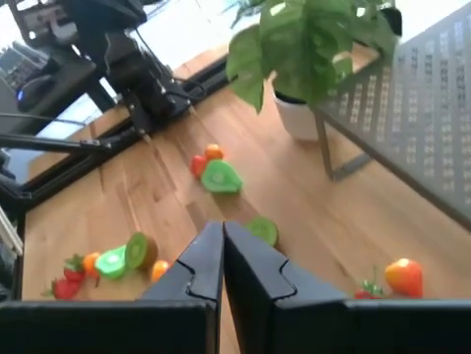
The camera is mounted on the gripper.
A gripper sweeps horizontally across the image from the right edge to the left edge. Which does it pass first, the halved kiwi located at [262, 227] or the fruit located at [142, 250]?

the halved kiwi

After a quarter turn to the right, which edge would the fruit located at [142, 250] be closer to, the top or bottom?

top

